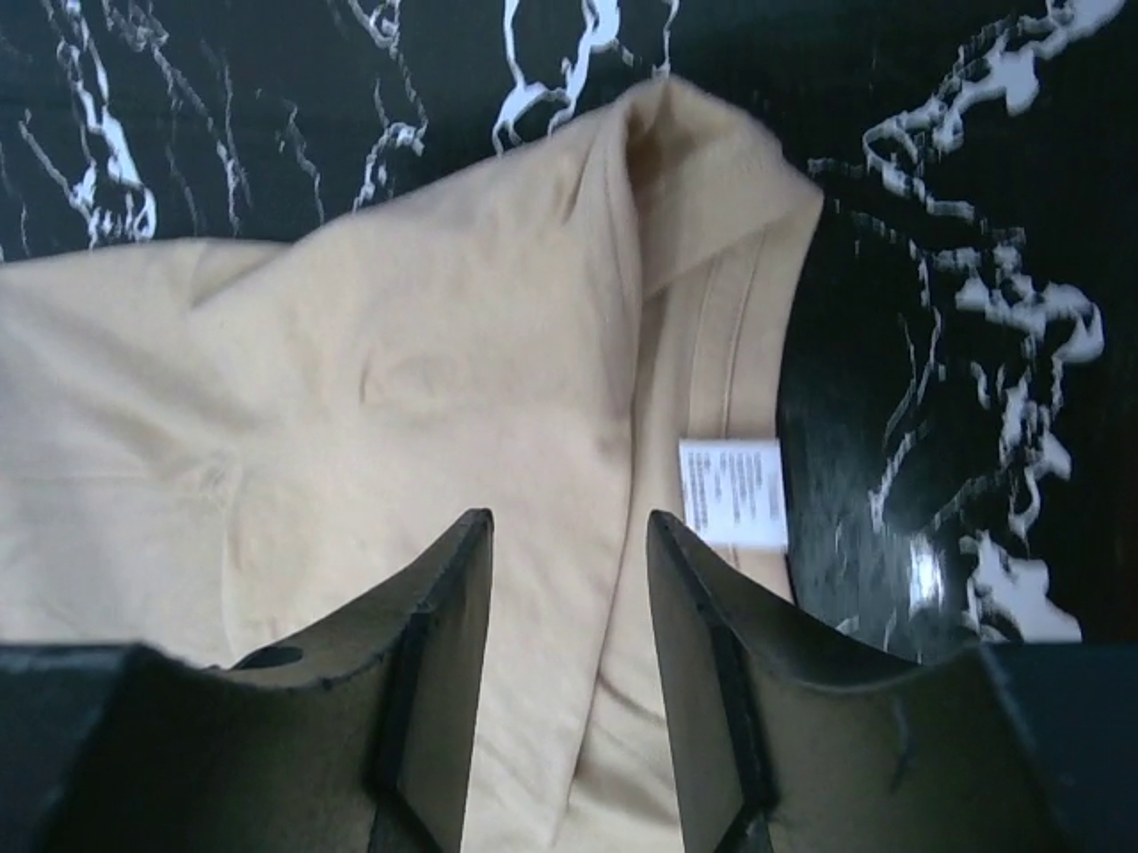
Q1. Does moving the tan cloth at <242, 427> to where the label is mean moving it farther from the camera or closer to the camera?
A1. closer

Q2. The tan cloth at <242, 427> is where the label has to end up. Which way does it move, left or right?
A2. left

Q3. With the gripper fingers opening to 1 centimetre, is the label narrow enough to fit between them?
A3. no

